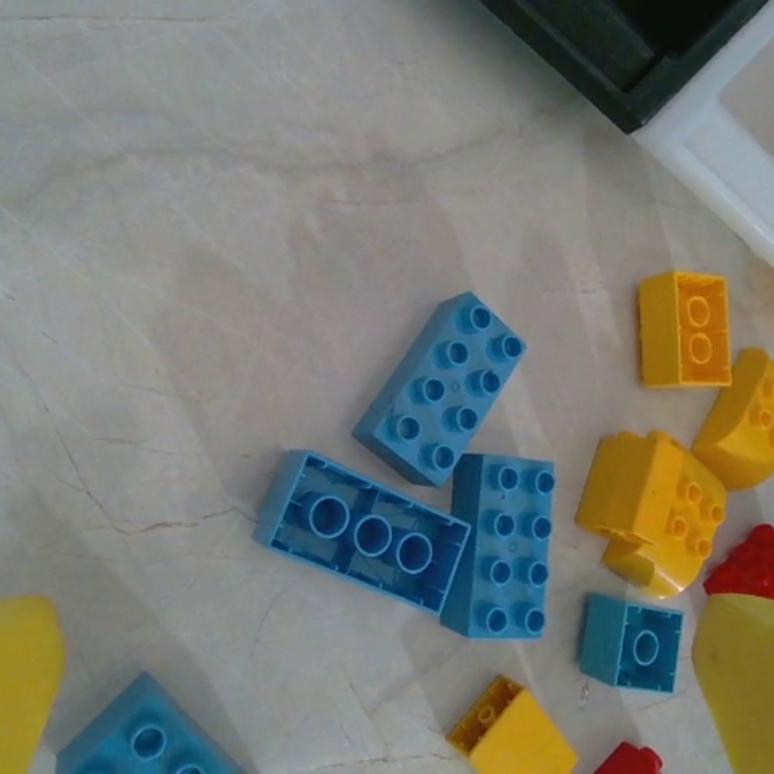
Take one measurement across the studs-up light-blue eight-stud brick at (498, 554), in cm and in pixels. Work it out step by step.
True size ≈ 6.2 cm
Endpoints: (491, 637), (507, 456)
Apparent size = √((507 − 491)² + (637 − 456)²) = 182 px
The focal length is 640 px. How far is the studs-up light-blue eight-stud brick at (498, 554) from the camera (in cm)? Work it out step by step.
Distance = focal length × true size / apparent size = 640 × 6.2 / 182 = 21.8 cm
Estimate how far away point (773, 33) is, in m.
0.225
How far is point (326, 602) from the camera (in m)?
0.214
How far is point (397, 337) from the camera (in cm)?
23.3
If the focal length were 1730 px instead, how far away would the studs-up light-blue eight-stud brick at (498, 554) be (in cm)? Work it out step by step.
Distance = focal length × true size / apparent size = 1730 × 6.2 / 182 = 58.9 cm
